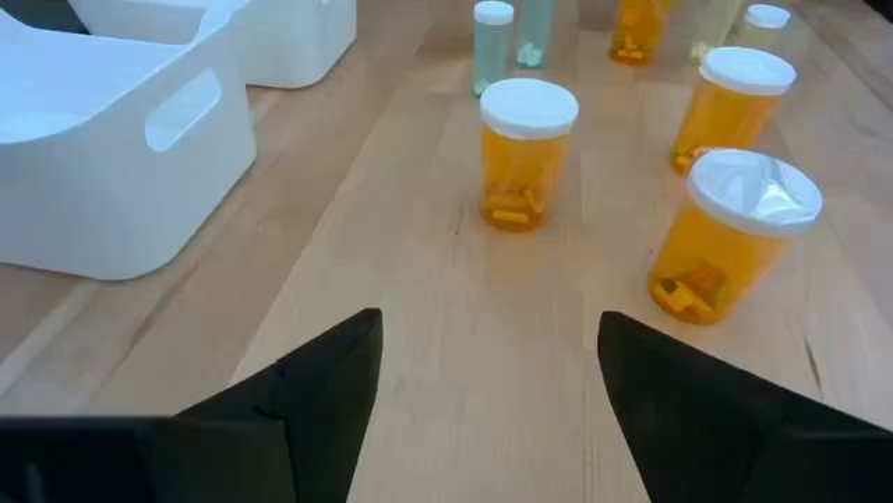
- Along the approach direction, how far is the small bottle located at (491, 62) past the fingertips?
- Approx. 10.3 inches
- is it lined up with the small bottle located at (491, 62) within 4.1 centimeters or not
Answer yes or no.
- No
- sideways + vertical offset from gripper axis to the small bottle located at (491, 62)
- Right 0.8 inches, then up 3.0 inches
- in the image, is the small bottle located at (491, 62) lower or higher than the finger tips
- Higher
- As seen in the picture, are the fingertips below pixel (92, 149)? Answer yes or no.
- Yes
